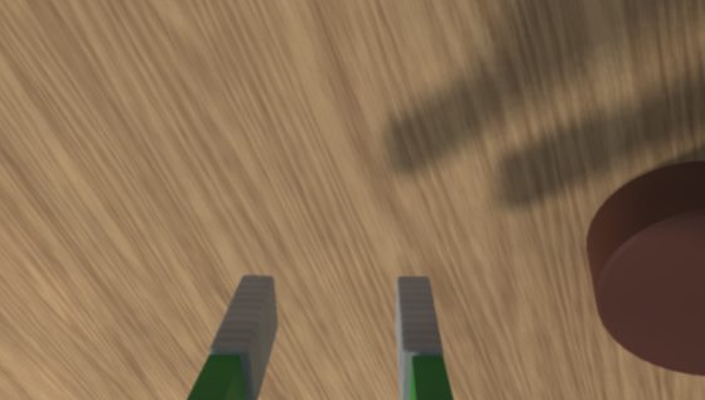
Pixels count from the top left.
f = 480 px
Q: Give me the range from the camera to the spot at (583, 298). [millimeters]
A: 163 millimeters or so.
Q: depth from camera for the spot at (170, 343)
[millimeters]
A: Approximately 254 millimeters.
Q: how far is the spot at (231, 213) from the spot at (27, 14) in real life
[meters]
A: About 0.101 meters, straight-line.
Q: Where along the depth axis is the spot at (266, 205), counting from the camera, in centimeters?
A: 18.4 centimeters.
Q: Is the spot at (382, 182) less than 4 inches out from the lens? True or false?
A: False.
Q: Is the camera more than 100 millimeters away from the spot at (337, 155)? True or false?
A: True.
